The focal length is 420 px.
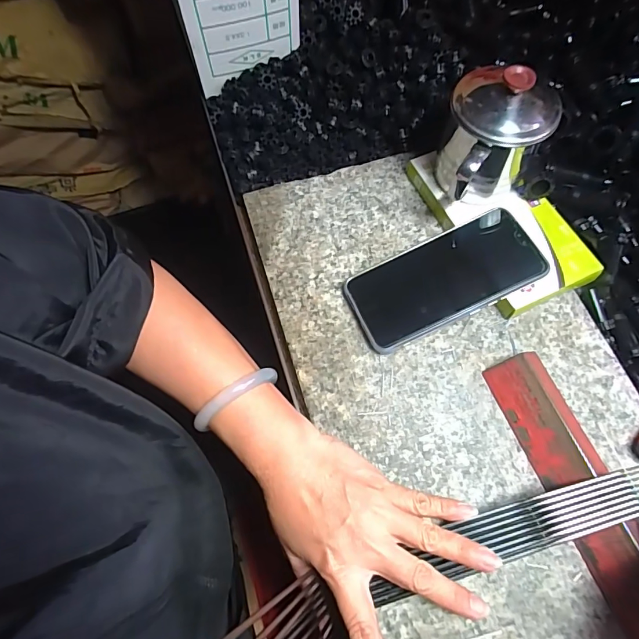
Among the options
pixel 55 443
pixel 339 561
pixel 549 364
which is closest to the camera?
pixel 55 443

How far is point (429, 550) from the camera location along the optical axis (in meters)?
0.272

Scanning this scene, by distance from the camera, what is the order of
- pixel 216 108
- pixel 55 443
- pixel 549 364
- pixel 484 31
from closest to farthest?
pixel 55 443, pixel 549 364, pixel 484 31, pixel 216 108

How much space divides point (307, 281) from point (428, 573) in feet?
0.783

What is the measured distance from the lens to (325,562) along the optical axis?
10.30 inches

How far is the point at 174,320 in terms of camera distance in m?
0.298

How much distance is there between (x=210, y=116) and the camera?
0.463 m

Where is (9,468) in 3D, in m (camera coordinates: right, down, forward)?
(-0.151, 0.072, 0.204)

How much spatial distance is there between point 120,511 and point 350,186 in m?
0.335

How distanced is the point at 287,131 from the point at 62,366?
33.9 cm

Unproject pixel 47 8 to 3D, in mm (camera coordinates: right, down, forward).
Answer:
(-505, -577, 779)

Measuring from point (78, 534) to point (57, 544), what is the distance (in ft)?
0.043

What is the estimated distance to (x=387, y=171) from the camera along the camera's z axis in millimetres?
427

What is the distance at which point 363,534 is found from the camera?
0.264 m

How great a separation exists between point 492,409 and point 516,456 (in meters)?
0.038

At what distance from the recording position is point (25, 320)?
0.823ft

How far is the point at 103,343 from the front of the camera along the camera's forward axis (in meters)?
0.292

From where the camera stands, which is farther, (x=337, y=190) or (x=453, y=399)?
(x=337, y=190)

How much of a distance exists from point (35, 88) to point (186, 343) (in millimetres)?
939

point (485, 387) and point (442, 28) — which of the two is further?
point (442, 28)

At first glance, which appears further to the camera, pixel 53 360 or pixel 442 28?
pixel 442 28

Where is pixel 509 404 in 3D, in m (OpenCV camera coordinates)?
(0.148, 0.066, 0.327)

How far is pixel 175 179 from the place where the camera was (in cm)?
118.4
